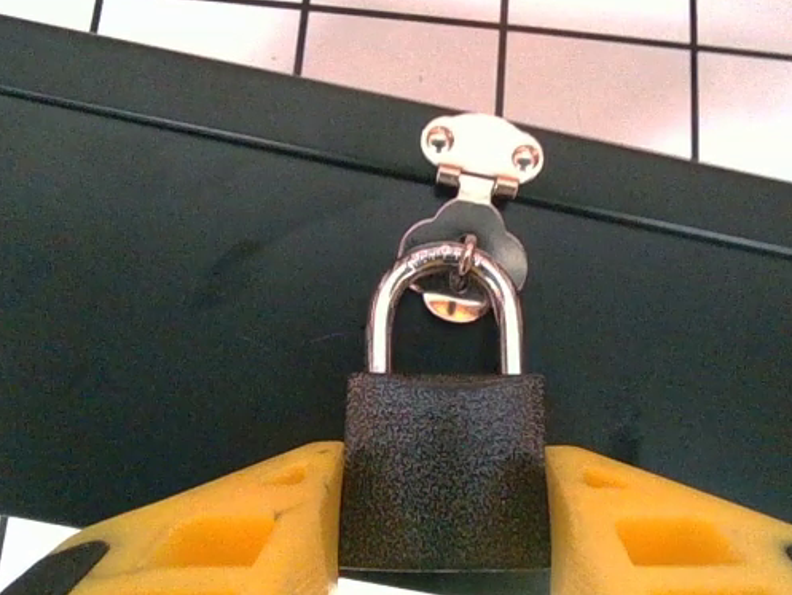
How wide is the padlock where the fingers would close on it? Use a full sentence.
The padlock is approximately 0.027 metres in width.
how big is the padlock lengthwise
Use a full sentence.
End to end, the padlock spans about 0.047 metres.
